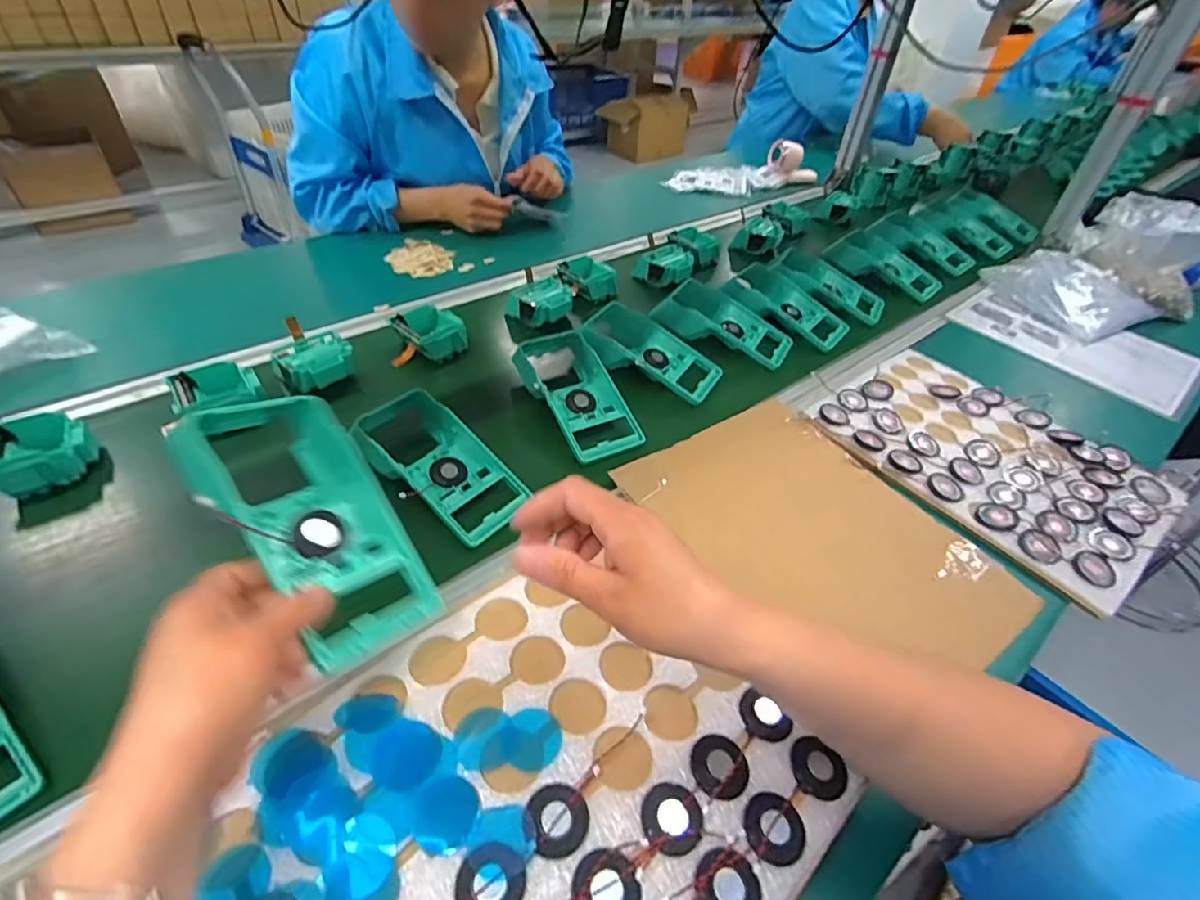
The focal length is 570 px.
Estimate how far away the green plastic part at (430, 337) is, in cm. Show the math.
Opposite edges: (409, 309), (462, 353)
Actual size ≈ 8.7 cm
Apparent size = √((462 − 409)² + (353 − 309)²) = 69 px
Distance = focal length × actual size / apparent size = 570 × 8.7 / 69 = 71.9 cm
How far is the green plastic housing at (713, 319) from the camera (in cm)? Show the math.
Opposite edges: (660, 301), (788, 355)
Actual size ≈ 18.6 cm
Apparent size = √((788 − 660)² + (355 − 301)²) = 139 px
Distance = focal length × actual size / apparent size = 570 × 18.6 / 139 = 76.3 cm
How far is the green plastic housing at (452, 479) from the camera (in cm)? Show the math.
Opposite edges: (380, 406), (502, 529)
Actual size ≈ 16.4 cm
Apparent size = √((502 − 380)² + (529 − 406)²) = 173 px
Distance = focal length × actual size / apparent size = 570 × 16.4 / 173 = 54.0 cm
